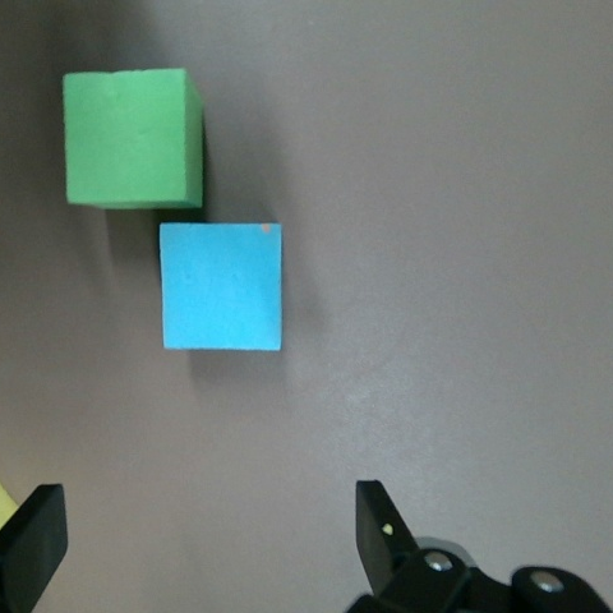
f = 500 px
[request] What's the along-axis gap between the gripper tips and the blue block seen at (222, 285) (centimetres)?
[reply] about 8 centimetres
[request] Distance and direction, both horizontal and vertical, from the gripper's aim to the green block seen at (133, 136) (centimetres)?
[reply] 4 centimetres left / 13 centimetres up
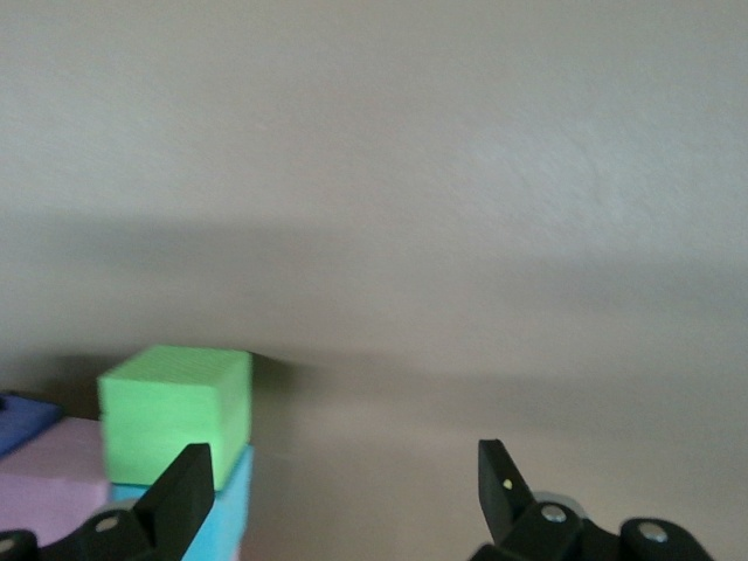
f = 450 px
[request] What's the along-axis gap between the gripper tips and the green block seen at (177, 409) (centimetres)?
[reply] about 6 centimetres
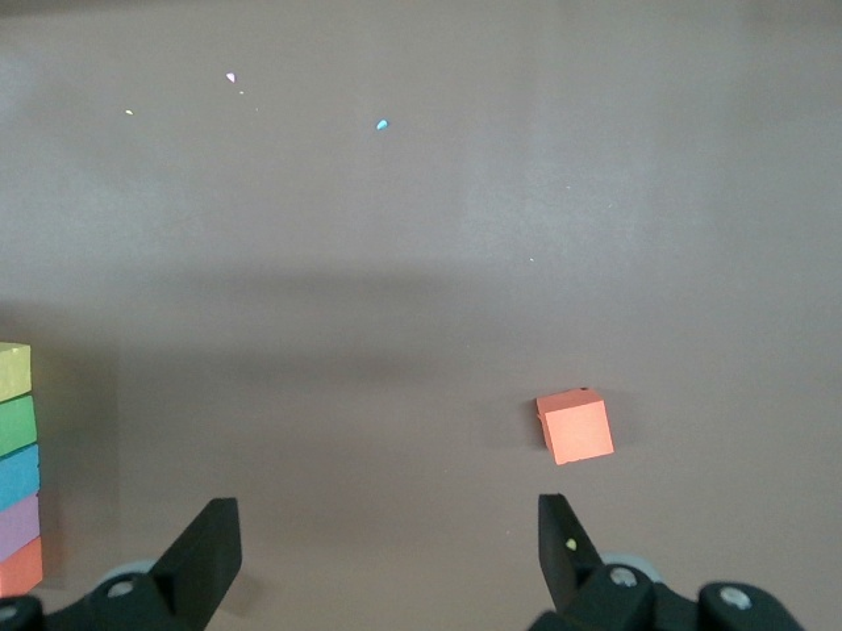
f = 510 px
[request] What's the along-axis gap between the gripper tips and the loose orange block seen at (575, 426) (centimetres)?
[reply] about 35 centimetres
